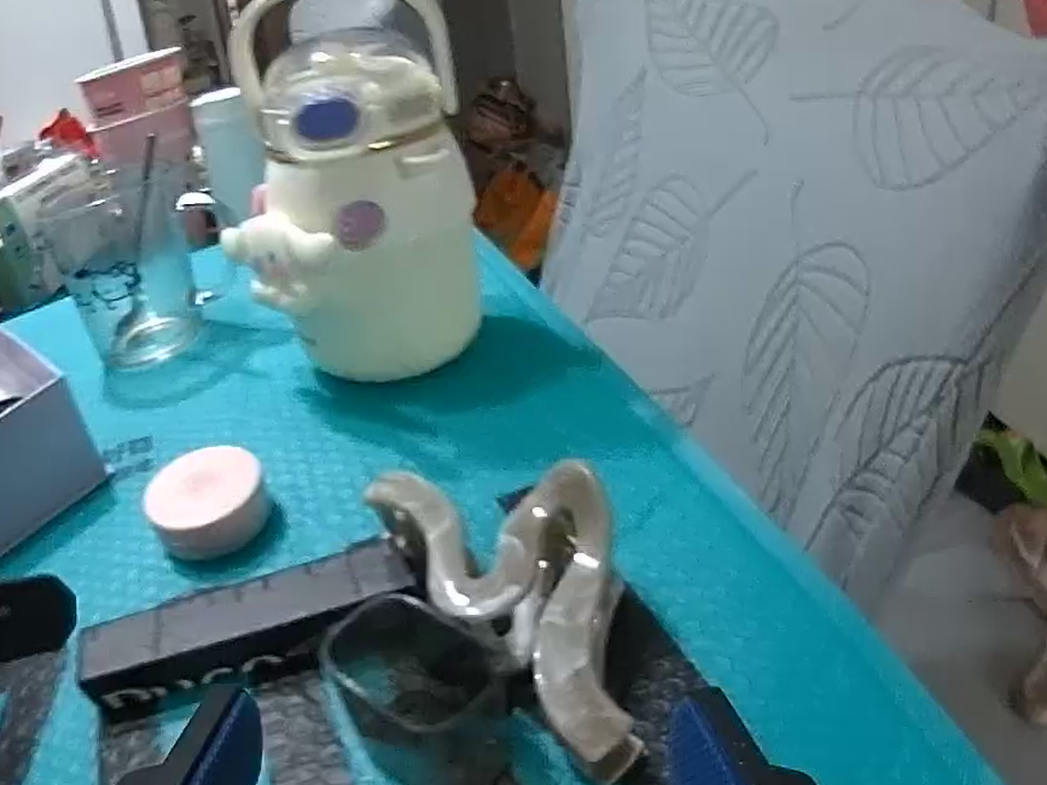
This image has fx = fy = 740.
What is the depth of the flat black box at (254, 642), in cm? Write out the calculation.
Actual size ≈ 3.2 cm
Edge pixels: (236, 584), (264, 675)
Size in pixels = √((264 - 236)² + (675 - 584)²) = 95 px
Distance from the camera = focal length · actual size / size in pixels = 740 · 3.2 / 95 = 24.9 cm
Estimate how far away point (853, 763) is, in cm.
17.6
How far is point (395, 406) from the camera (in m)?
0.345
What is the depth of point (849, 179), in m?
0.324
